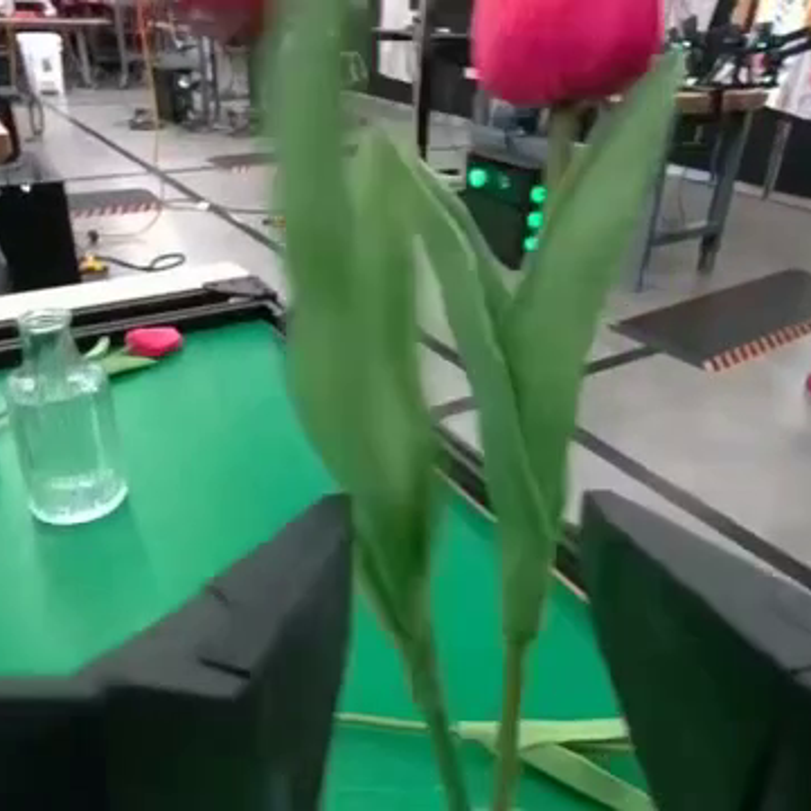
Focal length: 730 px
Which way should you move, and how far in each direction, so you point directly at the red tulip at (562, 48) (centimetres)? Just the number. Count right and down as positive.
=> (+1.8, -6.8)
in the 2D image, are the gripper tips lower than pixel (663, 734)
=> no
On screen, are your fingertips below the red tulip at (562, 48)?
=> yes
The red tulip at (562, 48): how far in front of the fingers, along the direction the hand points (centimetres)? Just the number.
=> 3.9
